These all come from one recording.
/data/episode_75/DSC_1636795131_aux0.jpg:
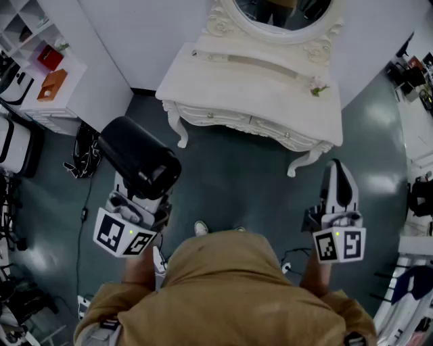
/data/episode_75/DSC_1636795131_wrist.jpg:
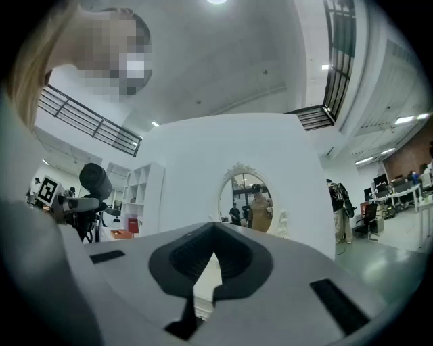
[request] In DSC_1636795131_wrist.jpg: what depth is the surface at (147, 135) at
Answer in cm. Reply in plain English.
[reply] The surface at (147, 135) appears at a camera distance of 292 centimetres.
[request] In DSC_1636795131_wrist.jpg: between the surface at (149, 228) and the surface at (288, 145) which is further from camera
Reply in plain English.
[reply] Looking at the surface at (149, 228) and the surface at (288, 145), the one further back is the surface at (149, 228).
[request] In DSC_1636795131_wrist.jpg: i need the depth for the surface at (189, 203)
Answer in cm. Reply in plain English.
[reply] The distance from the camera to the surface at (189, 203) is 109 centimetres.
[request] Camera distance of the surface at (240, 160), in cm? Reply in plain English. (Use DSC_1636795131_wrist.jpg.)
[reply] The surface at (240, 160) is at a depth of 96 centimetres.
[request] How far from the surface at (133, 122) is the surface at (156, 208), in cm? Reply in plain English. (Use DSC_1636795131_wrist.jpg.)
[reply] The segment joining the surface at (156, 208) and the surface at (133, 122) has a length of 568 centimetres.
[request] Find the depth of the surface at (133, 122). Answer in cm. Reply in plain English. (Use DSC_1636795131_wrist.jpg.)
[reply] The distance between the lens and the surface at (133, 122) is 432 centimetres.
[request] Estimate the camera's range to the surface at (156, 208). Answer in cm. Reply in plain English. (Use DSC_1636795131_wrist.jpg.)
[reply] The photo places the surface at (156, 208) at a depth of 131 centimetres.
